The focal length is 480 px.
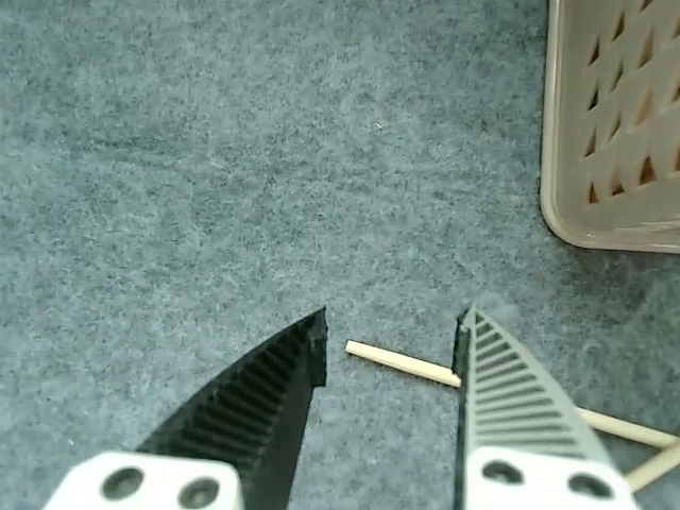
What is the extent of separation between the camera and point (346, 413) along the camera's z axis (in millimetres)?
184

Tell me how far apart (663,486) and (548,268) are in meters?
0.092

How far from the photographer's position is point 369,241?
192 mm

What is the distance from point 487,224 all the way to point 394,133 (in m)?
0.052

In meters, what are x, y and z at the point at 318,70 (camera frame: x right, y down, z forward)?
(-0.009, -0.075, 0.198)

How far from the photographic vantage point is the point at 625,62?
13.9 cm

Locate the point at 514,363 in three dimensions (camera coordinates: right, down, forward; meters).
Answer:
(0.037, 0.023, 0.103)

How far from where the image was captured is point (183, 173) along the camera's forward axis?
7.75 inches

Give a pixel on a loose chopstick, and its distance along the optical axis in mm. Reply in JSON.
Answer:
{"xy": [403, 367], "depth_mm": 184}

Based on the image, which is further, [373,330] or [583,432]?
[373,330]

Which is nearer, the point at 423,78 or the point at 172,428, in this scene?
the point at 172,428

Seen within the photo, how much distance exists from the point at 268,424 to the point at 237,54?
15.9 centimetres

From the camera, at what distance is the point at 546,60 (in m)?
0.194

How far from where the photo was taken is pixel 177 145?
0.648 feet

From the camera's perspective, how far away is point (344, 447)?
182 millimetres

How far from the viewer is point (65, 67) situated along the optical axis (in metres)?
0.202

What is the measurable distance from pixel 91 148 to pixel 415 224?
5.39 inches

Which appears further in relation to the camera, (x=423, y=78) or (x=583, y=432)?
(x=423, y=78)
